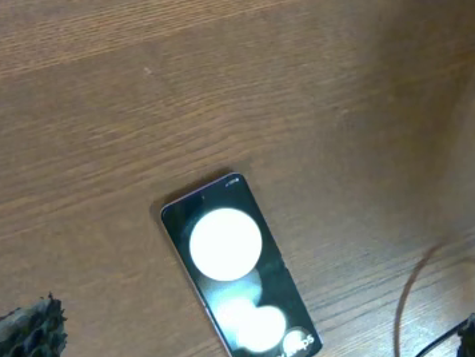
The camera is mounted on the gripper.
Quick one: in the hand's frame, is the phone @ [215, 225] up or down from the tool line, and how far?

down: 0.107 m

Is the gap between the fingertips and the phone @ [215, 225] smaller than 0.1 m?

no

